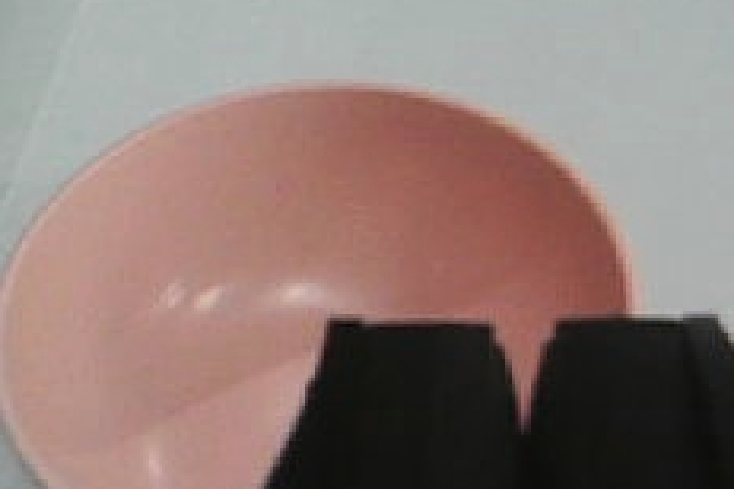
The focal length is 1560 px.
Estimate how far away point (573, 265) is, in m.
0.362
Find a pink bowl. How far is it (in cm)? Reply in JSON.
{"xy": [169, 293], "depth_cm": 37.5}
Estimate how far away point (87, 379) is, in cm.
34.5
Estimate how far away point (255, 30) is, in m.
0.496
